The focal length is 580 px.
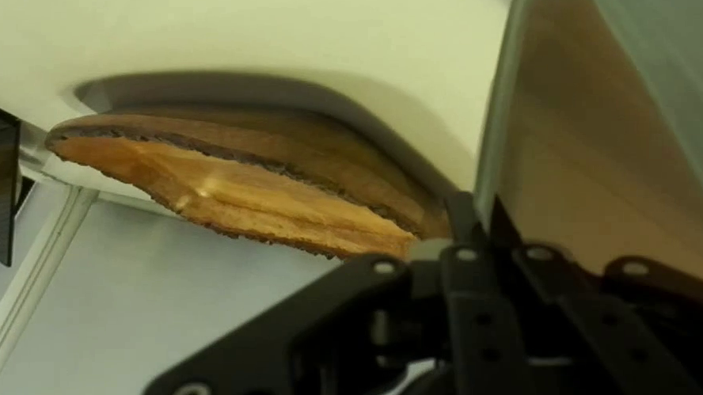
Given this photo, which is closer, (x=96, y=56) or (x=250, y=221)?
(x=96, y=56)

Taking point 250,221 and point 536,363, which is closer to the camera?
point 536,363

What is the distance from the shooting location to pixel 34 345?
4.738 feet

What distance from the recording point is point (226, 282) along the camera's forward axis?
109.4 centimetres

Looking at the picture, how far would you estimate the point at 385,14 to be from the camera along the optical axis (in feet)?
0.82

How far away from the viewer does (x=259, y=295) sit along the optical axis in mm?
1023

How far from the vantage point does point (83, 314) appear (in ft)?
4.48

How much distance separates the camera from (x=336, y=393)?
0.372 feet

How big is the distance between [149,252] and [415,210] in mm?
1049

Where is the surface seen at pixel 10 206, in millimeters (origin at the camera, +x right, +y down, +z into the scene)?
(-595, 16, 1029)

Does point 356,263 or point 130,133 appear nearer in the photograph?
point 356,263

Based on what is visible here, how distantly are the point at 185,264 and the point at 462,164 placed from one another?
3.045 ft

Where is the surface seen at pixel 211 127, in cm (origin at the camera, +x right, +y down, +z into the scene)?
(-8.9, -4.5, 37.1)

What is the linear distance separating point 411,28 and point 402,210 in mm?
143

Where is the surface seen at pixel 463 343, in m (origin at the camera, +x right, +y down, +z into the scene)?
(0.017, 0.023, 0.092)

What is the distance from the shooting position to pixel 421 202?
0.41 metres

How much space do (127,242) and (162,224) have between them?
0.407 feet

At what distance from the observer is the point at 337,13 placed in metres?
0.26

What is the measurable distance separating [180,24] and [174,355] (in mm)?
884

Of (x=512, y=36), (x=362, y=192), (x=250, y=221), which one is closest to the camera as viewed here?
(x=512, y=36)

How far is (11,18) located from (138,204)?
1.01m

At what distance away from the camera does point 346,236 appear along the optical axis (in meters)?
0.58

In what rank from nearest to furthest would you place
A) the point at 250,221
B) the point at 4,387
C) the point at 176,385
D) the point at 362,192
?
the point at 176,385 < the point at 362,192 < the point at 250,221 < the point at 4,387
